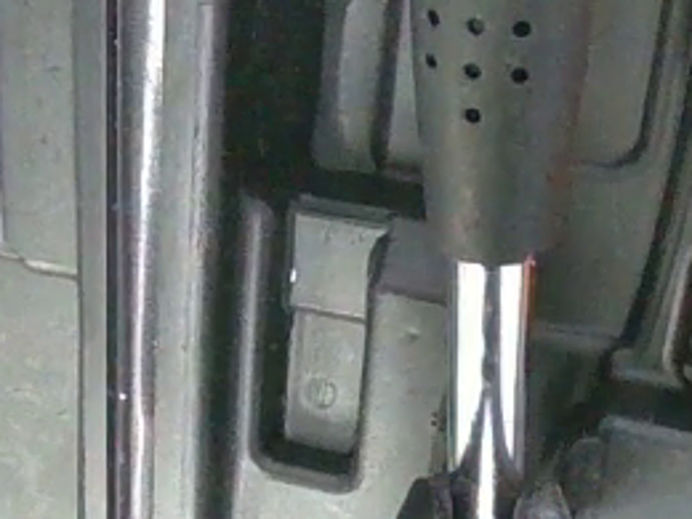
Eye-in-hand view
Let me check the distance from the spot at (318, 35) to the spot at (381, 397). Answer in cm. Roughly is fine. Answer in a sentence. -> Taking depth into account, the spot at (318, 35) and the spot at (381, 397) are 5 cm apart.
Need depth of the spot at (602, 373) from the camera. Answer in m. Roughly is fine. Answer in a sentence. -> The range from the camera to the spot at (602, 373) is 0.15 m.
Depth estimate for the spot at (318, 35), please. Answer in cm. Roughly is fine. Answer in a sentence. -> Measured from the camera, the spot at (318, 35) is 15 cm away.
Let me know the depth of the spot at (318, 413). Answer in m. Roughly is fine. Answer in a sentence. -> Along the camera's viewing axis, the spot at (318, 413) is 0.16 m out.
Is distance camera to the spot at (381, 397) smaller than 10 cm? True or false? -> false
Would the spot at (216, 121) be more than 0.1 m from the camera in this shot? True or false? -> true
